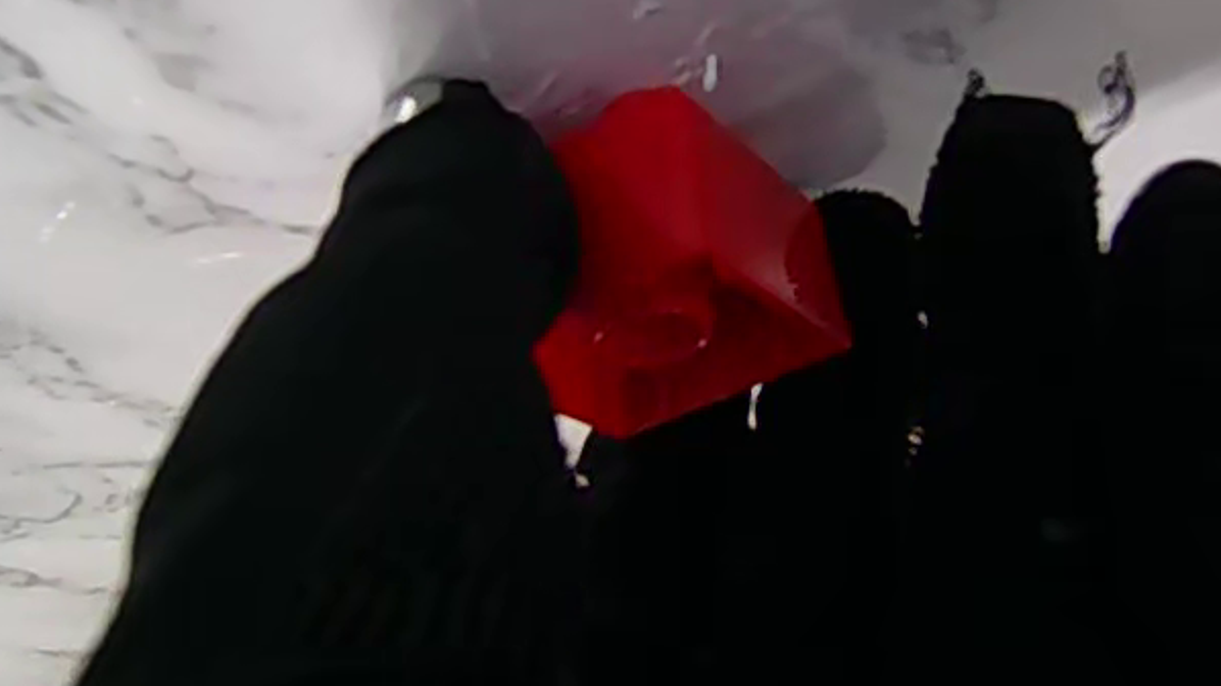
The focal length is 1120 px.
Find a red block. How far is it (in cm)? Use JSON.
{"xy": [701, 311], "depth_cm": 11.0}
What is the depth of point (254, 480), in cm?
6.5
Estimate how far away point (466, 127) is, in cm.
9.7
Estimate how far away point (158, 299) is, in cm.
13.5
